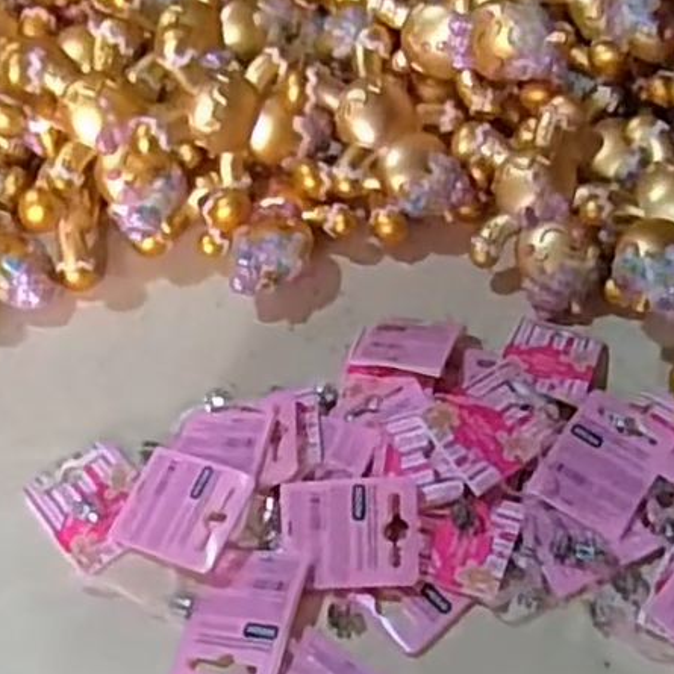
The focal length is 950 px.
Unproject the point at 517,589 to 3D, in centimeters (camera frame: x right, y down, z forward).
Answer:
(7.8, 10.9, 40.6)

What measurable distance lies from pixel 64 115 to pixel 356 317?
0.637 ft

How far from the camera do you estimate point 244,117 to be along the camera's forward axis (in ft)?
1.778

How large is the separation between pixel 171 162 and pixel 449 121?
0.161m

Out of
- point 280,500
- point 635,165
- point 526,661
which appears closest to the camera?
point 526,661

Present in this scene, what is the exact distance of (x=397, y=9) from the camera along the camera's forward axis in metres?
0.540

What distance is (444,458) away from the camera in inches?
16.73

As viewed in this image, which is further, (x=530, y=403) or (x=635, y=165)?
(x=635, y=165)

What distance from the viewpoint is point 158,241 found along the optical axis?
0.564 m

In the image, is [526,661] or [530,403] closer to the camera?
[526,661]

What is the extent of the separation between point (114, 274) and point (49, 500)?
15.6 cm

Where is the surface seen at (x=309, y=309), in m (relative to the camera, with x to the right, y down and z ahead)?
(-0.015, -0.016, 0.540)

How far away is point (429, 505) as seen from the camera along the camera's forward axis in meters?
0.420

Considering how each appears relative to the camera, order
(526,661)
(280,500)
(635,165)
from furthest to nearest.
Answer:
(635,165) → (280,500) → (526,661)

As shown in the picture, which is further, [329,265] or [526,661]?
[329,265]

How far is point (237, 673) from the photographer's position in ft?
1.300

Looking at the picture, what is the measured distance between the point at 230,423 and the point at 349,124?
0.189 metres

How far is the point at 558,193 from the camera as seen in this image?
507 millimetres

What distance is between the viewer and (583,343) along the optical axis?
1.605ft

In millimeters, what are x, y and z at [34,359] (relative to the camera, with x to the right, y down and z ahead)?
(-165, 12, 540)

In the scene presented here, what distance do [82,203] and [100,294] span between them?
0.173 ft

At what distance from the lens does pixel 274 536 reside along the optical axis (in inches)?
17.07

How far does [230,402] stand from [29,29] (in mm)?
283
